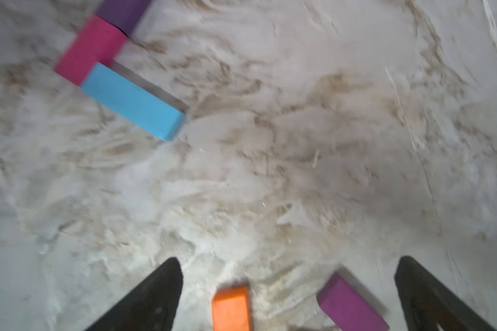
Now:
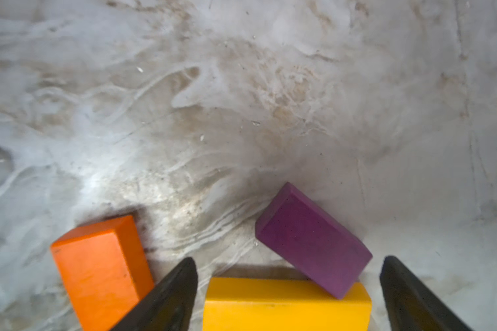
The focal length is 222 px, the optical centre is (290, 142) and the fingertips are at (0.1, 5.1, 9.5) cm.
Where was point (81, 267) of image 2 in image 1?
[224, 317]
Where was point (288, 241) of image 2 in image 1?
[337, 311]
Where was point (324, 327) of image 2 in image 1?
out of view
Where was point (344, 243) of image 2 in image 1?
[373, 315]
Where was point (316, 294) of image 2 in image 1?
out of view
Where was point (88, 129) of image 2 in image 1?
[234, 234]
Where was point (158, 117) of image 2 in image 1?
[268, 229]
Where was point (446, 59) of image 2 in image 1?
[424, 202]
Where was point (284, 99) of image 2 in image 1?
[334, 221]
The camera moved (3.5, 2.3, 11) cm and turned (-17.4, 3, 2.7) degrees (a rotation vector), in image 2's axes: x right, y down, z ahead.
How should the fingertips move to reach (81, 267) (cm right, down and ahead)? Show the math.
Match in image 1: (224, 317)
Lens distortion: small
With the camera's turn undone = (224, 317) rotated by (17.4, -3, -2.7) degrees = (229, 231)
Disparity in x = 229 - 81 = 148 px
Pixels from centre = 229 - 290 = -61 px
Depth = (focal length * move right - pixels from centre * move ahead) / disparity = (222 * 3.5 - (-61) * 11) / 148 = (777 - (-671)) / 148 = 1448 / 148 = 9.8 cm
Right of the camera ≈ -9.3 cm
Down from the camera ≈ 5.2 cm
From the fingertips = (right, down, depth) - fingertips = (-9.3, 5.2, 9.8) - (0.1, 5.1, 9.5) = (-9.4, 0.1, 0.3) cm
Between the fingers? no
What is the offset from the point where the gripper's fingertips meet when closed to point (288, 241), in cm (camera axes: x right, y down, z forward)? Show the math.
Match in image 1: (337, 311)
Lens distortion: small
With the camera's turn undone = (337, 311) rotated by (17.4, -3, -2.7) degrees = (324, 220)
Disparity in x = 324 - 288 = 36 px
Pixels from centre = 324 - 290 = 34 px
Depth = (focal length * move right - pixels from centre * move ahead) / disparity = (222 * 3.5 - 34 * 11) / 36 = (777 - 374) / 36 = 403 / 36 = 11.2 cm
Right of the camera ≈ -0.1 cm
Down from the camera ≈ 4.7 cm
From the fingertips = (right, down, depth) - fingertips = (-0.1, 4.7, 11.2) - (0.1, 5.1, 9.5) = (-0.2, -0.4, 1.7) cm
Between the fingers? no
